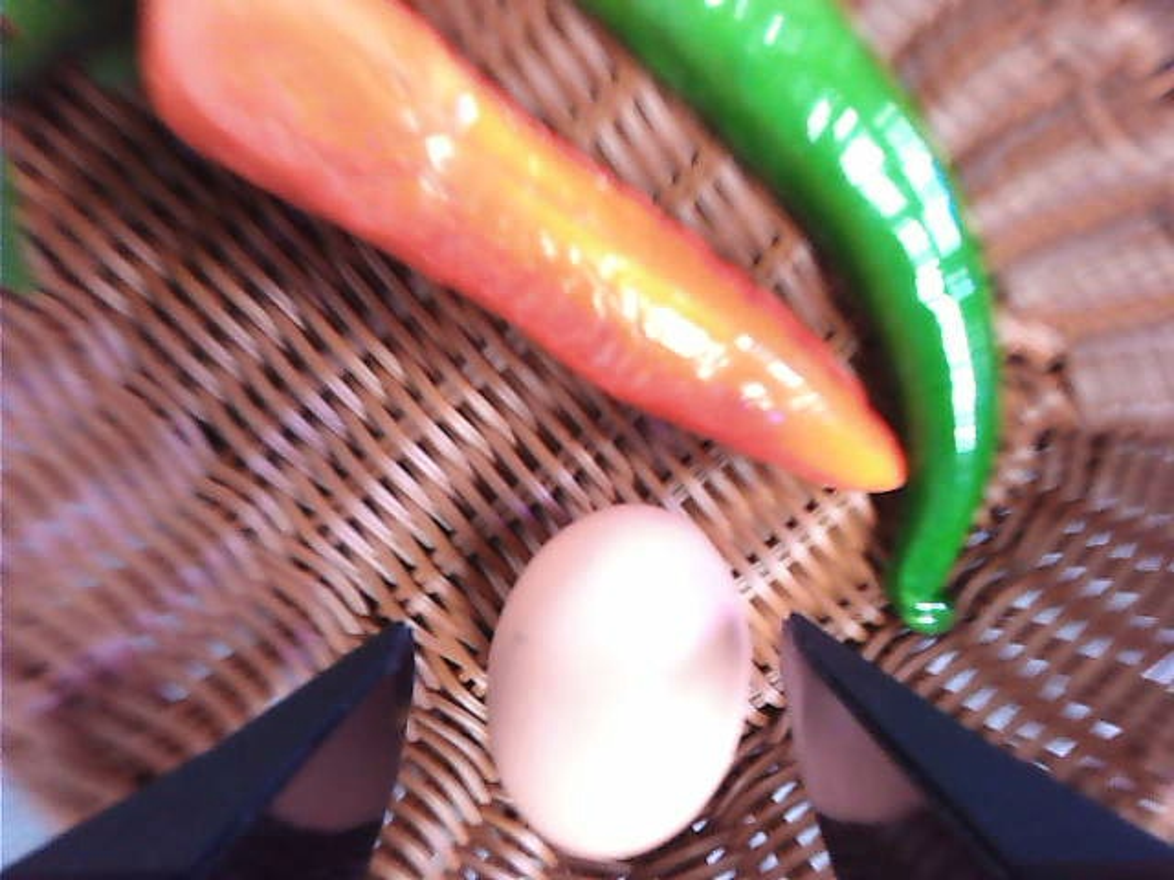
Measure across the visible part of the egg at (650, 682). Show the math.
Actual size ≈ 4.5 cm
Opposite edges: (488, 682), (749, 682)
Apparent size = 749 − 488 = 261 px
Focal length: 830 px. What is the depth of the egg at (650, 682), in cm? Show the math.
Distance from the camera = focal length × actual size / apparent size = 830 × 4.5 / 261 = 14.3 cm
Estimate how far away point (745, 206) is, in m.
0.162
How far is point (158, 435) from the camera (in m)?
0.156
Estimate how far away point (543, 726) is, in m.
0.134
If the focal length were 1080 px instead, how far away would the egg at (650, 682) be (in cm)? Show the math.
Distance from the camera = focal length × actual size / apparent size = 1080 × 4.5 / 261 = 18.6 cm
